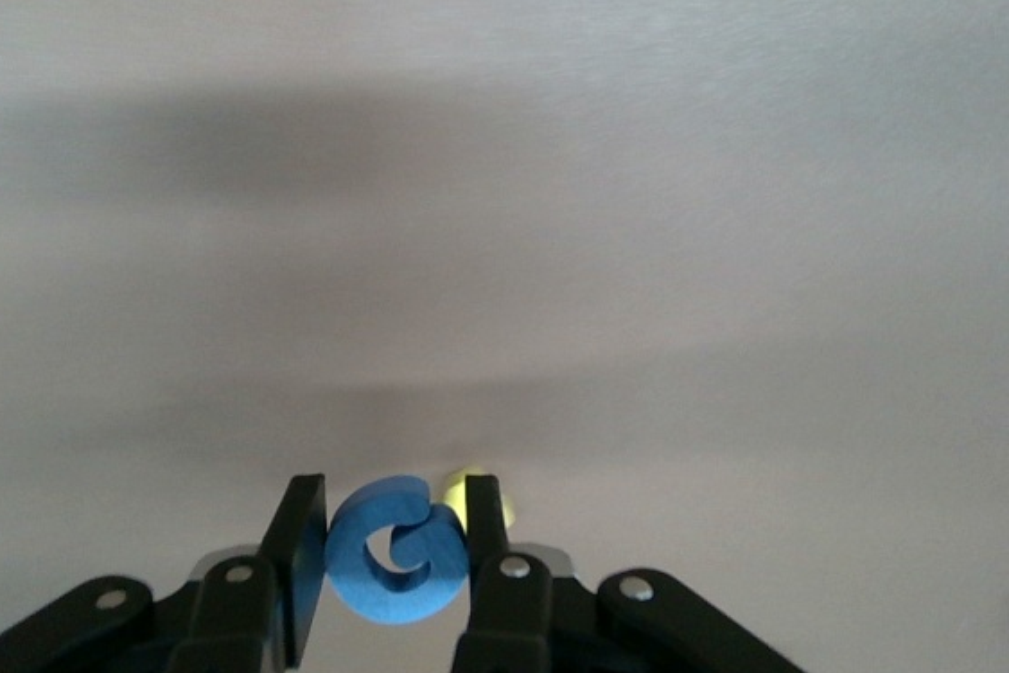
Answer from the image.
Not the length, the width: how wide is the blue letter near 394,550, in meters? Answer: about 0.032 m
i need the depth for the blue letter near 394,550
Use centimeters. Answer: about 15.2 cm
